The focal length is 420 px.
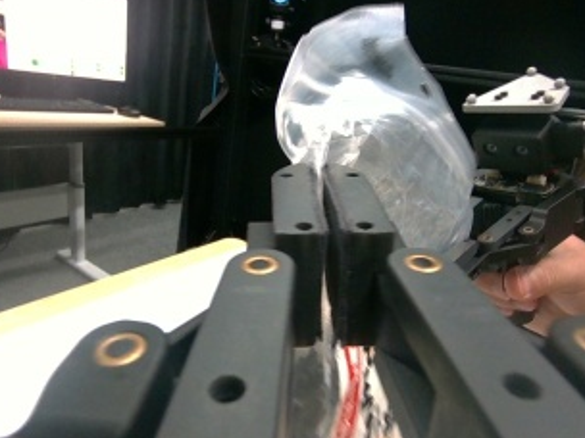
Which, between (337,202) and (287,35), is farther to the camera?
(287,35)

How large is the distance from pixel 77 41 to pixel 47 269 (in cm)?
99.4

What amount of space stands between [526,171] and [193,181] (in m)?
1.443

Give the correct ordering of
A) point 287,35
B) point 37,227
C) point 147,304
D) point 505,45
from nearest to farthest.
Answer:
point 147,304
point 505,45
point 287,35
point 37,227

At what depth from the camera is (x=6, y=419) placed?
1.109 feet

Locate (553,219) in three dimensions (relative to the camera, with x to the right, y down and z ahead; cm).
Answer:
(14.5, 0.1, 23.2)

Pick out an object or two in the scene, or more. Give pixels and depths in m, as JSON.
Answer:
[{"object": "bag", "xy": [362, 104], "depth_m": 0.144}]

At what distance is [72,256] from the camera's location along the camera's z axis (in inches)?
73.84

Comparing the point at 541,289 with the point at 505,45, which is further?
the point at 505,45

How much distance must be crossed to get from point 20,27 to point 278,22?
3.225ft

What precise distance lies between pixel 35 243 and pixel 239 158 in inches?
48.26

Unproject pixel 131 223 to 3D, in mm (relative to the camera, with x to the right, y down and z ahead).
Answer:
(-927, 27, 2400)

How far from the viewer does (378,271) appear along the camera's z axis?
0.086 metres

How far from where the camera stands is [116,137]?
125.0 cm

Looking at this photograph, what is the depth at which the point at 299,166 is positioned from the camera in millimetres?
123

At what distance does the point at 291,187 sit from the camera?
10.6 centimetres

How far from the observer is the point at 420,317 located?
0.064 metres

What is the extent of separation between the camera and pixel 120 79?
1.897m
